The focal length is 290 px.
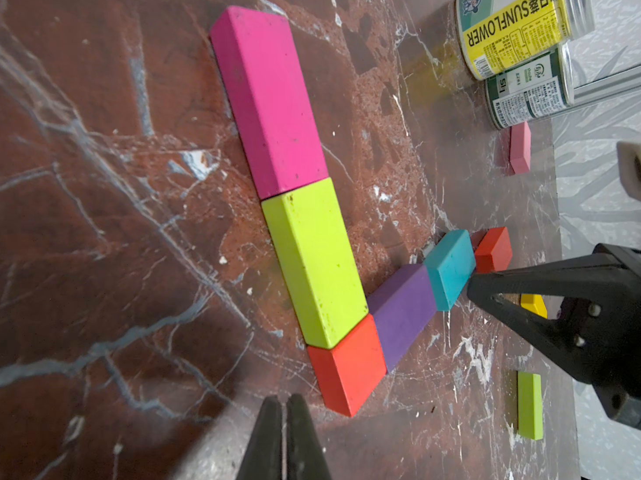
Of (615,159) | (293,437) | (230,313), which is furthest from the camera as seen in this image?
(615,159)

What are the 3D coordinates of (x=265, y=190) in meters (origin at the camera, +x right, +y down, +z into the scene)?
(-0.022, -0.017, 0.110)

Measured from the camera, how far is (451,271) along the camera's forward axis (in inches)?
7.92

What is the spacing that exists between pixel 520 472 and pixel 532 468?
0.168 ft

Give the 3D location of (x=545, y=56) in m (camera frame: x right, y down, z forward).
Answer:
(0.214, -0.167, 0.317)

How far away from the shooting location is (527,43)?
0.29m

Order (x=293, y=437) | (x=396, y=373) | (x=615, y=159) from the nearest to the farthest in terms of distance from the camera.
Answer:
1. (x=293, y=437)
2. (x=396, y=373)
3. (x=615, y=159)

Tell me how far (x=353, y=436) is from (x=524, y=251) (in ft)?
1.24

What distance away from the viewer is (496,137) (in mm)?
368

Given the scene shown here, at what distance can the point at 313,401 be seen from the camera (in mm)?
126

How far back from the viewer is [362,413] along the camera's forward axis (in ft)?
0.49

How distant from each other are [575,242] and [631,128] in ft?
0.75

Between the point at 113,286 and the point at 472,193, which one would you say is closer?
the point at 113,286

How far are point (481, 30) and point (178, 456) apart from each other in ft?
1.21

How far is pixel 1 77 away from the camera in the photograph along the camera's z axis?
2.45 inches

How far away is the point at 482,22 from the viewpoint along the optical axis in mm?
289

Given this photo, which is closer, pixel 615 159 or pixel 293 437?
pixel 293 437

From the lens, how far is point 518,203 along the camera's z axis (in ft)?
1.37

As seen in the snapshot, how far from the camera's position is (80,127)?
0.240 feet

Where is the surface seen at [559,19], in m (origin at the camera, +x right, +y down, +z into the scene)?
(0.190, -0.167, 0.266)

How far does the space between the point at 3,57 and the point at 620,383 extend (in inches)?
11.54

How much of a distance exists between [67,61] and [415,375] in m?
0.21

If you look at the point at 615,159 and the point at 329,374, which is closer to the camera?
the point at 329,374
